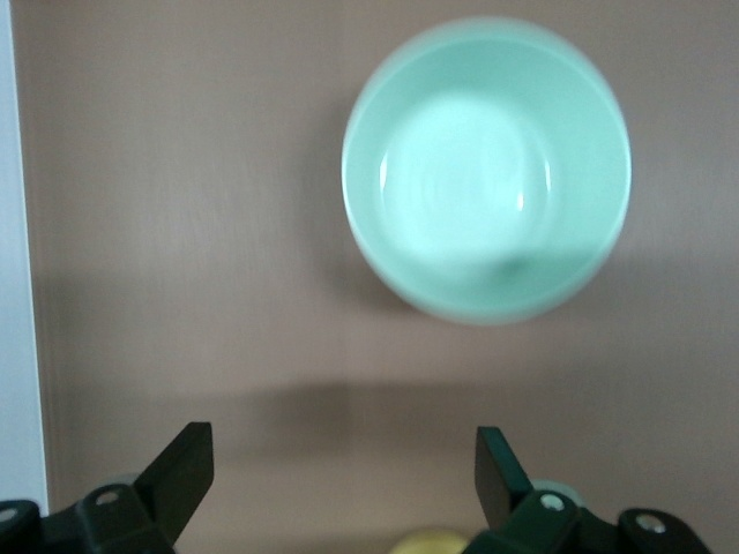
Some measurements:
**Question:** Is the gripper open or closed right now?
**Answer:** The gripper is open, with a wide gap between its fingers.

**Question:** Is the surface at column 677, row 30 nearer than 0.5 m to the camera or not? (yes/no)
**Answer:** yes

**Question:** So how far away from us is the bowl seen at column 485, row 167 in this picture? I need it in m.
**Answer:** 0.224 m

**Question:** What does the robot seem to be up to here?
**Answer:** Possibly reaching for a bowl

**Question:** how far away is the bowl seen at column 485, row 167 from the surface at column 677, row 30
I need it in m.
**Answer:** 0.118 m

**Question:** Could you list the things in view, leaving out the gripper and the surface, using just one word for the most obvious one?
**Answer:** Bowl

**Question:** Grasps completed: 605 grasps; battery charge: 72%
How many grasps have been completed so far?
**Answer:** 605 grasps

